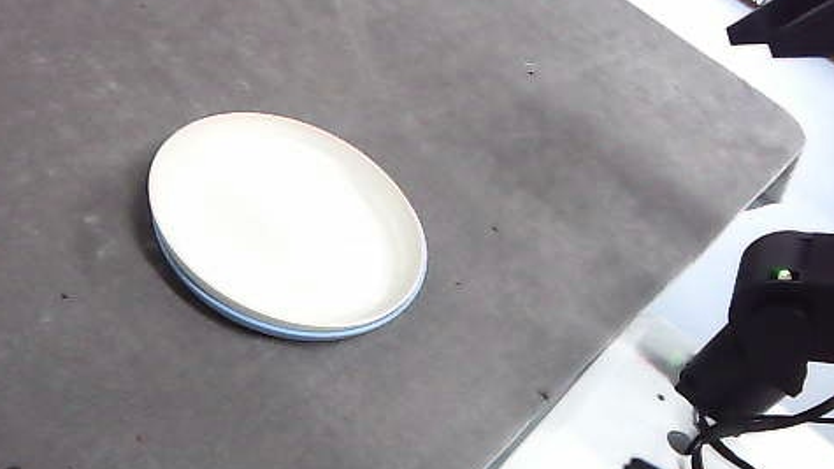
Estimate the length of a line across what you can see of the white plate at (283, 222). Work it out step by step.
True size ~ 20.5 cm
Opposite edges: (154, 163), (421, 284)
Size in the image = sqrt((421 - 154)**2 + (284 - 163)**2) = 293 px
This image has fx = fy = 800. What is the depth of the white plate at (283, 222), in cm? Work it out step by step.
Depth = focal length * true size / size in the image = 800 * 20.5 / 293 = 56.0 cm
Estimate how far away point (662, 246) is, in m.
0.717
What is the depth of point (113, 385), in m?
0.472
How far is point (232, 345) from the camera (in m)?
0.516
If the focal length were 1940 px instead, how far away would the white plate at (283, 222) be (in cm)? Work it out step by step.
Depth = focal length * true size / size in the image = 1940 * 20.5 / 293 = 135.7 cm
